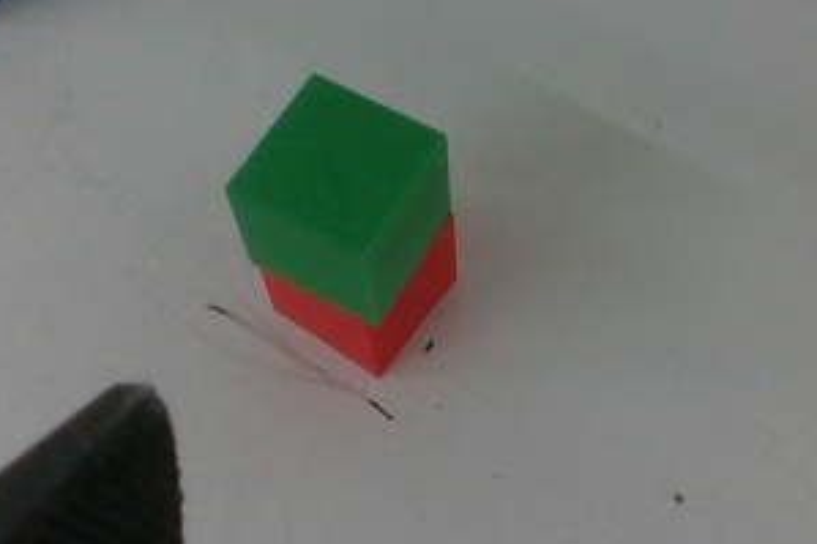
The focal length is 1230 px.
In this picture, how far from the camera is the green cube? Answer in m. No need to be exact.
0.38

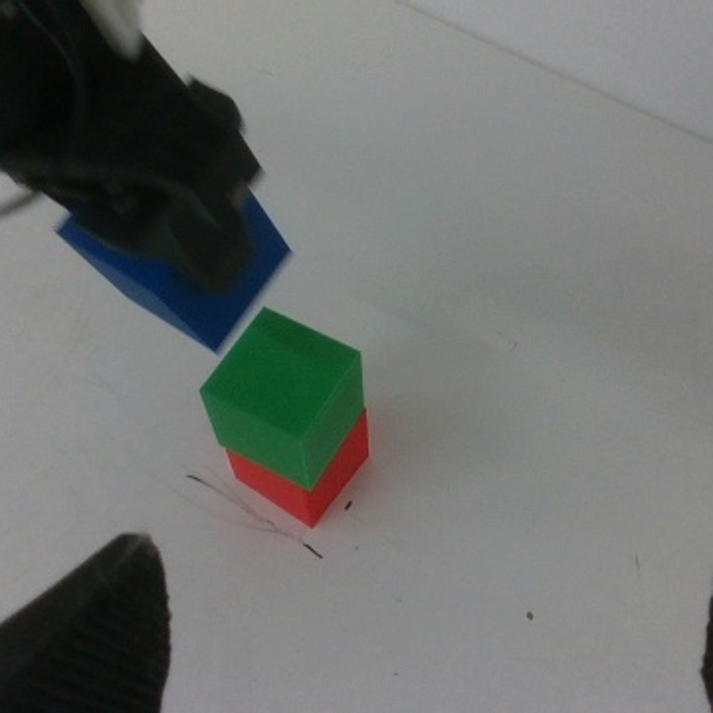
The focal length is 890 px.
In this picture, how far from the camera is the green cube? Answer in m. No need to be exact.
0.38

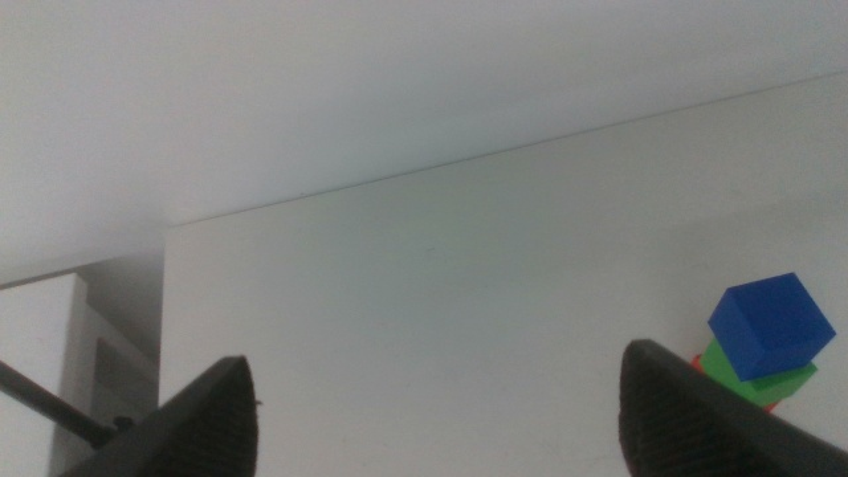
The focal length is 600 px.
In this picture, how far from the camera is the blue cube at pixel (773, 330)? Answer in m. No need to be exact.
0.38

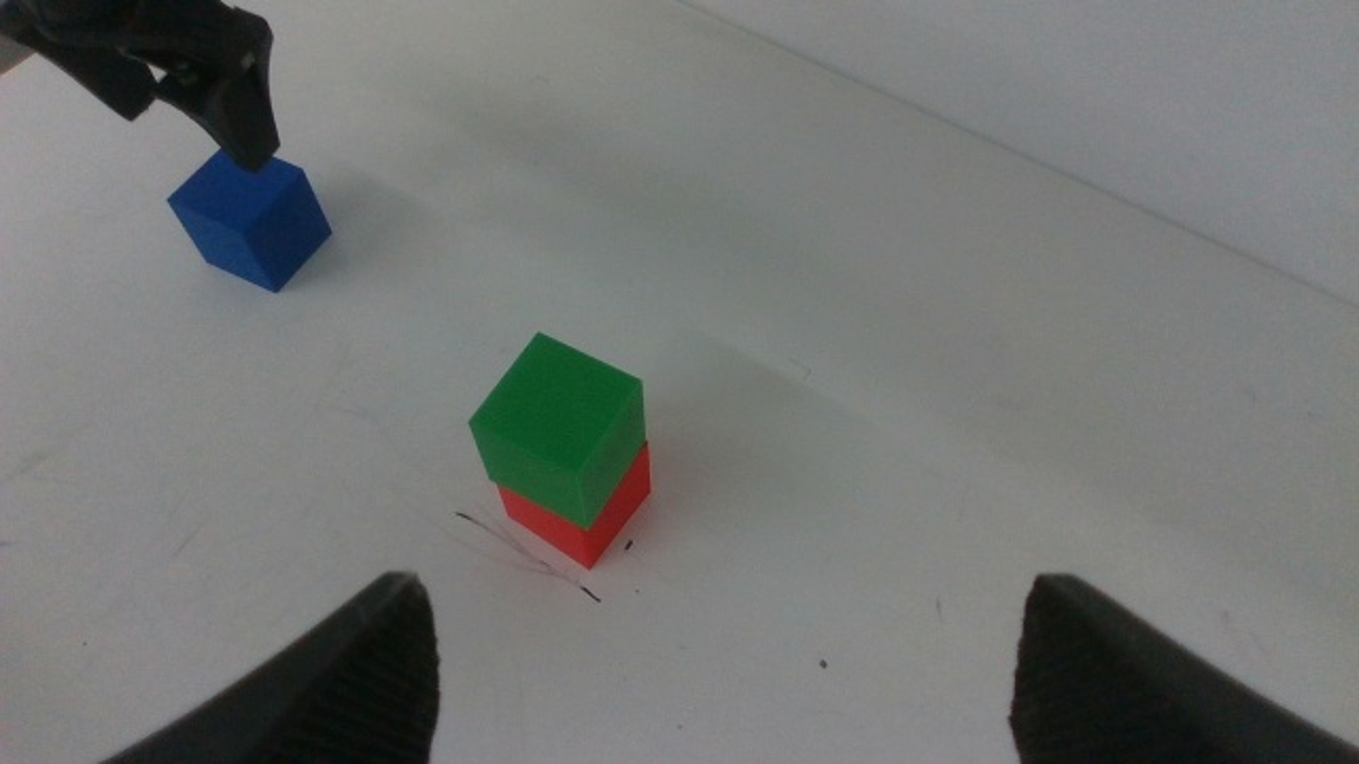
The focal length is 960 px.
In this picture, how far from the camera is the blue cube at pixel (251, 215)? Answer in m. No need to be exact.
0.51

